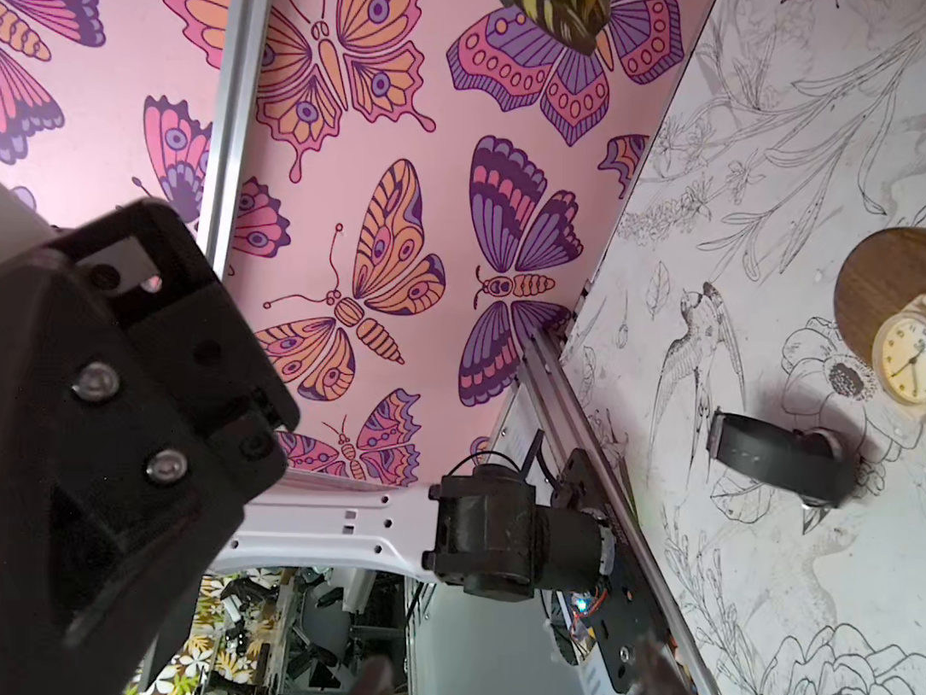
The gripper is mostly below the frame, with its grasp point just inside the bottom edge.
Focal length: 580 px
How far should the hand move laterally to line up with the tan watch near column 921, row 357, in millimeters? Tell me briefly.
=> Probably 135 millimeters to the right.
How far forward of the tool tip is the tan watch near column 921, row 357, along the tool axis, in millimeters? Tell me briefly.
=> 111 millimeters along the approach axis.
Up-down offset from the TCP line to the tan watch near column 921, row 357, per the wrist camera, in millimeters? Tell me briefly.
=> Around 4 millimeters up, I think.
